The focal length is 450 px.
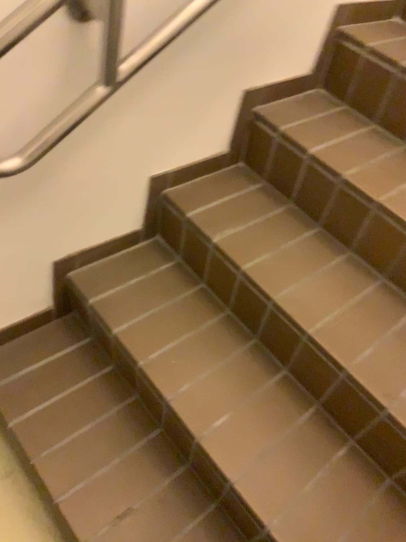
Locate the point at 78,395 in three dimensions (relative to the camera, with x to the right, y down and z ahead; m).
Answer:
(-0.31, 0.33, 1.15)

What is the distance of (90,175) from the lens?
1012 millimetres

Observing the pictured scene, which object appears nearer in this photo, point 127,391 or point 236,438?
point 236,438

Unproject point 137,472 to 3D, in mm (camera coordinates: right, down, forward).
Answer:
(-151, 481, 1058)

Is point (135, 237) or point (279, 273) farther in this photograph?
point (135, 237)

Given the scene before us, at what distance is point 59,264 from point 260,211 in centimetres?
54

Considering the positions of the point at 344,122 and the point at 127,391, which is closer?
the point at 127,391

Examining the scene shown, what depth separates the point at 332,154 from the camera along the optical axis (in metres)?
1.16

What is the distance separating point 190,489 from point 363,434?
1.35 feet

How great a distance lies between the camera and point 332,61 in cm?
130

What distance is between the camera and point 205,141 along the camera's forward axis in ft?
3.89

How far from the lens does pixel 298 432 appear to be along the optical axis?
1020 millimetres

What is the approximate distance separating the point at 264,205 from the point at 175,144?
0.30 m

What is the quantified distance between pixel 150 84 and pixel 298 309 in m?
0.58

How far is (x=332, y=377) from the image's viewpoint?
0.99 meters

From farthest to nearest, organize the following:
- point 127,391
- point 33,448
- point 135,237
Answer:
point 135,237
point 127,391
point 33,448

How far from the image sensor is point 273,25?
3.43 ft

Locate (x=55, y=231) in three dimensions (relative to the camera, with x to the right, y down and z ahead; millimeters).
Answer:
(-340, -80, 1050)

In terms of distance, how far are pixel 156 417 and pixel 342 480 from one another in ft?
1.48

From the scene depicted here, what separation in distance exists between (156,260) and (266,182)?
1.26ft

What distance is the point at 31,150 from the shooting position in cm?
81

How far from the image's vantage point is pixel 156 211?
1.23 metres

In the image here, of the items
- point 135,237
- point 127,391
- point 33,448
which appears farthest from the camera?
point 135,237
